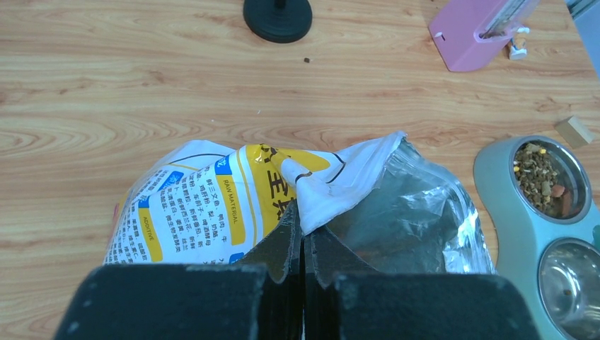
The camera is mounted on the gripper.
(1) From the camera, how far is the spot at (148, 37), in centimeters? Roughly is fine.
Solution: 43cm
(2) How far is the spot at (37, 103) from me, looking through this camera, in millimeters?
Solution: 373mm
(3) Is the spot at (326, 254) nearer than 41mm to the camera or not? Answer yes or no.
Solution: no
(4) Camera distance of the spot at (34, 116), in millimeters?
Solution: 368mm
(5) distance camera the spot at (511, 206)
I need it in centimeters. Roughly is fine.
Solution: 42cm
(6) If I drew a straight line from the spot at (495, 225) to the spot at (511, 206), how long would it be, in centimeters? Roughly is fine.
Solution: 4cm
